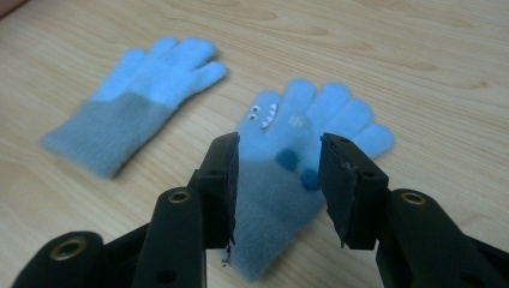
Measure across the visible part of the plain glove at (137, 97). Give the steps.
Physical span ≈ 13.0 cm
Endpoints: (70, 159), (203, 39)
Span in the image = √((203 − 70)² + (159 − 39)²) = 179 px
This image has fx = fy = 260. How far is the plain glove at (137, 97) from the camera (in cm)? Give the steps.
Distance from the camera = focal length × physical span ÷ span in the image = 260 × 13.0 ÷ 179 = 18.9 cm
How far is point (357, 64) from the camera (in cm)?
19.8
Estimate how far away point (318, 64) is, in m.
0.201
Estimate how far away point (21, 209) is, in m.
0.163
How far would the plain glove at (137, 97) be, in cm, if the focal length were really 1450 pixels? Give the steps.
Distance from the camera = focal length × physical span ÷ span in the image = 1450 × 13.0 ÷ 179 = 105.3 cm
